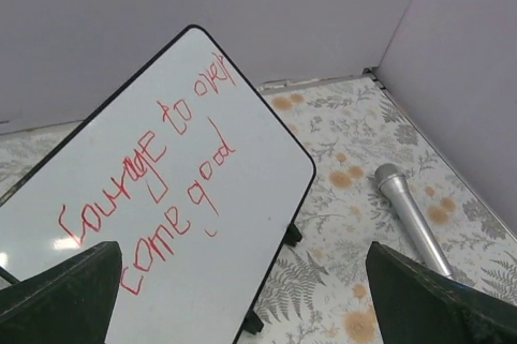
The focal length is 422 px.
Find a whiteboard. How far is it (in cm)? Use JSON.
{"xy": [268, 191], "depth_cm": 60.5}
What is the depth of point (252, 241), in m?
0.56
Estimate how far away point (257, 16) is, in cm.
73.0
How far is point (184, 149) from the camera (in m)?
0.52
